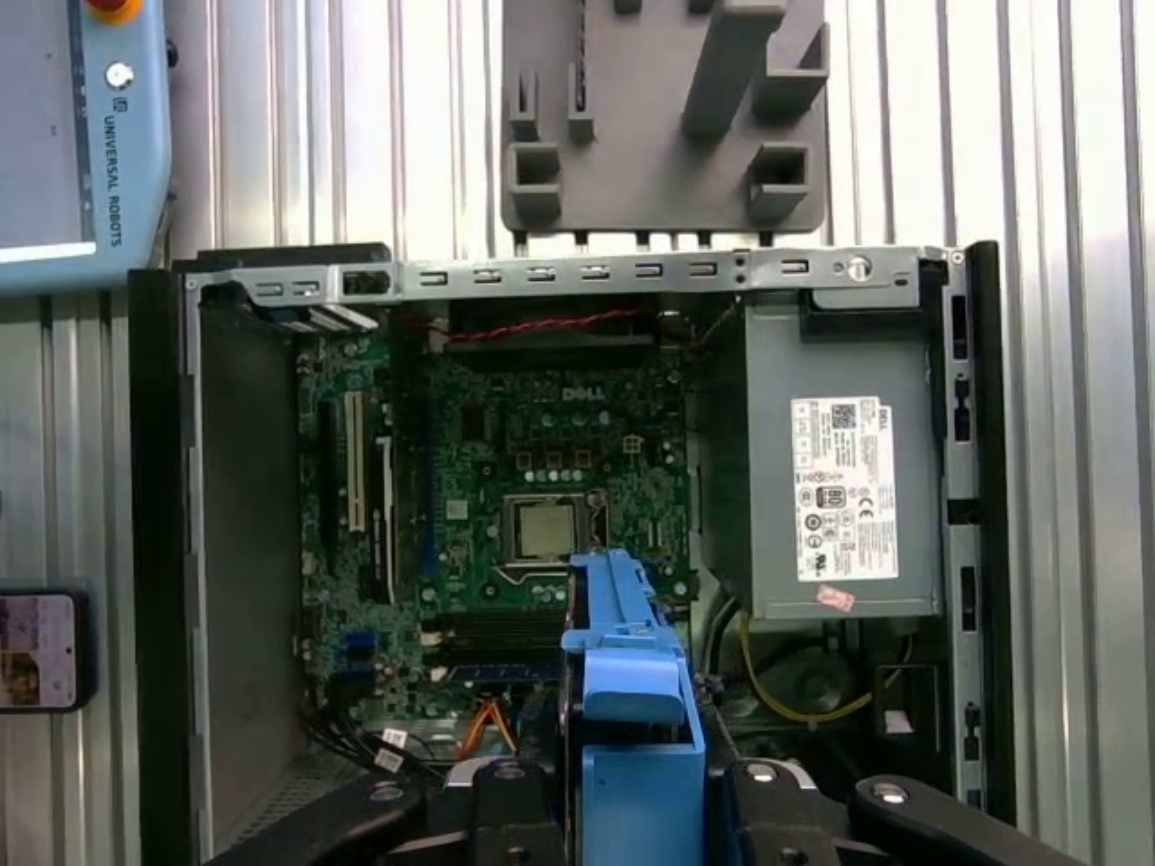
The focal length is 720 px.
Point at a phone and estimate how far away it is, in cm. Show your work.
Position in the image: (46, 672)
Opposite edges: (46, 590), (46, 711)
Size in pixels = 711 - 590 = 121 px
Real size: about 7.8 cm
Depth = focal length * real size / size in pixels = 720 * 7.8 / 121 = 46.4 cm
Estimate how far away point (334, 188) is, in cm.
46.5
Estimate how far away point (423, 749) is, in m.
0.420
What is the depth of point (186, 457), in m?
0.297
